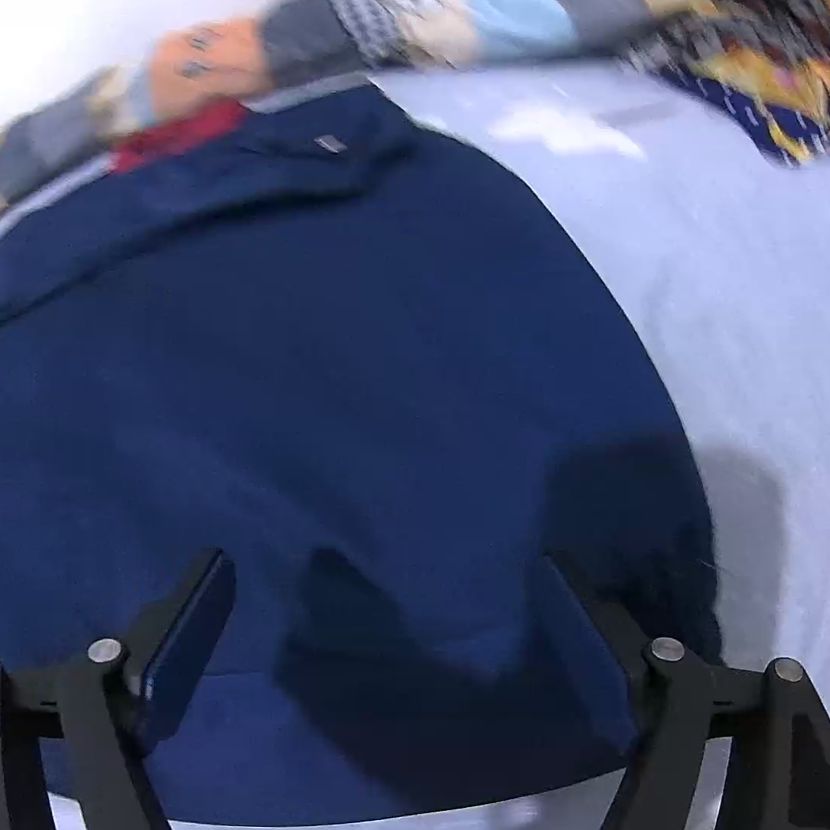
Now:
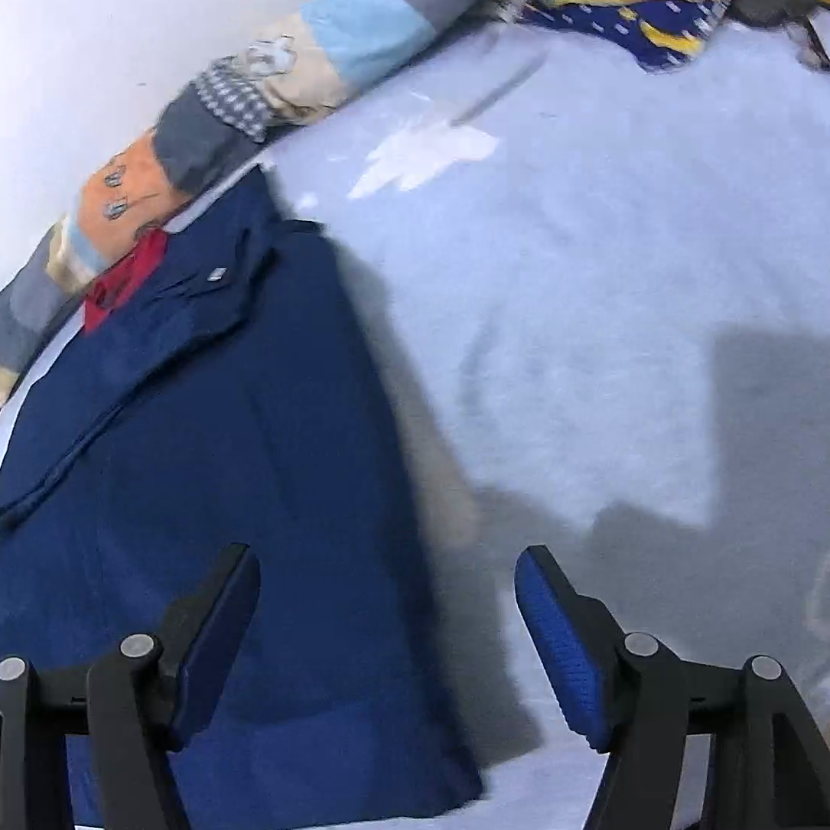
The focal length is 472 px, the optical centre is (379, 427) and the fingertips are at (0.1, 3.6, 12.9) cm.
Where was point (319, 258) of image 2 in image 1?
[469, 161]
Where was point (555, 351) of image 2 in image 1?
[719, 321]
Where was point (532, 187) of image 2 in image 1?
[676, 194]
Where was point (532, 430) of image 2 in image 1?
[709, 376]
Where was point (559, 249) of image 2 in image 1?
[707, 247]
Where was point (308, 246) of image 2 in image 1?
[450, 149]
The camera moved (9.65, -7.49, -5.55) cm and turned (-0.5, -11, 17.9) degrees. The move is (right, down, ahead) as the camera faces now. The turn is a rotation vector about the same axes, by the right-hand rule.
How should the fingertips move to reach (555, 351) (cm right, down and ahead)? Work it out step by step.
Same point in image 1: (719, 321)
Lens distortion: too large to triangulate
Depth ≈ 21.5 cm
Right of the camera ≈ 8.5 cm
Down from the camera ≈ -3.7 cm
Offset = (right, down, depth) − fingertips = (8.5, -3.7, 21.5) − (0.1, 3.6, 12.9) = (8.4, -7.3, 8.6) cm
Would closing now pinch that exact spot? no
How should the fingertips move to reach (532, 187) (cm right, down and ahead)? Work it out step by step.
Same point in image 1: (676, 194)
Lens distortion: too large to triangulate
Depth ≈ 27.6 cm
Right of the camera ≈ 10.3 cm
Down from the camera ≈ -16.2 cm
Offset = (right, down, depth) − fingertips = (10.3, -16.2, 27.6) − (0.1, 3.6, 12.9) = (10.2, -19.8, 14.7) cm
Would closing now pinch that exact spot? no
